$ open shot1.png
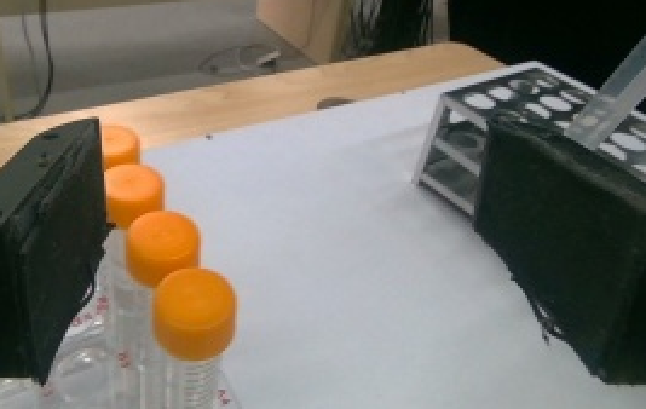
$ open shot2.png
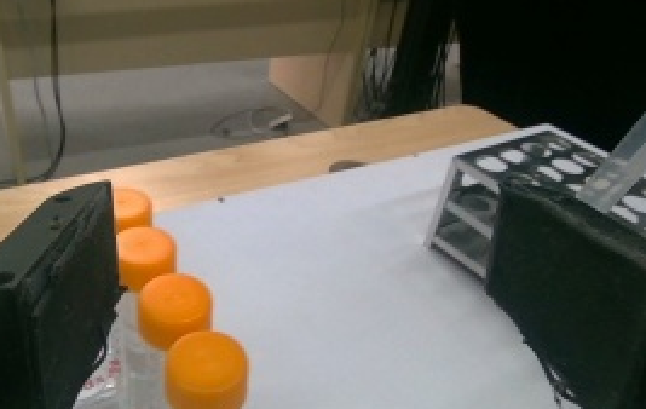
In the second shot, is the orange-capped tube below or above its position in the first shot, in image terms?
Below

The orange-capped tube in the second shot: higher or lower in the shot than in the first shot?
Lower

